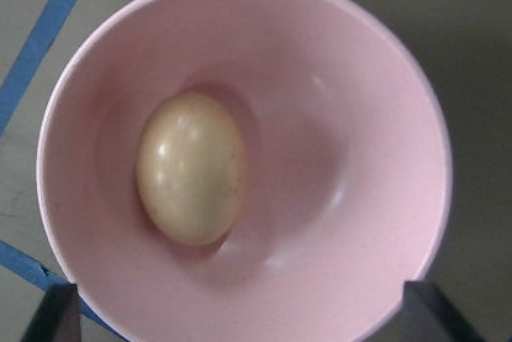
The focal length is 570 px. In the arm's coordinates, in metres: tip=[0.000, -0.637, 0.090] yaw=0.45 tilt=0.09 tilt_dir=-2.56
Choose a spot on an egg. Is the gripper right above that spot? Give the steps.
Egg: at (191, 169)
Where the gripper would land: (239, 211)
Offset right in the picture ≈ -0.017 m
Offset up in the picture ≈ 0.025 m
Picture right, in the arm's axes = (cos(yaw), sin(yaw)) = (cos(0.45), sin(0.45)) = (0.900, 0.435)
Picture up, in the arm's axes = (-sin(yaw), cos(yaw)) = (-0.435, 0.900)
Move = offset right × picture right + offset up × picture up = -0.017 × (0.900, 0.435) + 0.025 × (-0.435, 0.900) = (-0.026, 0.015) m
New position = tip + move = (0.000, -0.637) + (-0.026, 0.015) = (-0.026, -0.622) m
Length of the move = √((-0.026)² + 0.015²) = 0.030 m
Lined up (within 0.02 m)? 0.030 ≥ 0.02, so no
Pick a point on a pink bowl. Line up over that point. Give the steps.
Pink bowl: at (333, 105)
Where the gripper would land: (239, 211)
Offset right in the picture ≈ 0.036 m
Offset up in the picture ≈ 0.046 m
Picture right, in the arm's axes = (cos(yaw), sin(yaw)) = (cos(0.45), sin(0.45)) = (0.900, 0.435)
Picture up, in the arm's axes = (-sin(yaw), cos(yaw)) = (-0.435, 0.900)
Move = offset right × picture right + offset up × picture up = 0.036 × (0.900, 0.435) + 0.046 × (-0.435, 0.900) = (0.012, 0.057) m
New position = tip + move = (0.000, -0.637) + (0.012, 0.057) = (0.012, -0.580) m
Length of the move = √(0.012² + 0.057²) = 0.058 m
Lined up already (within 0.02 m)? 0.058 ≥ 0.02, so no
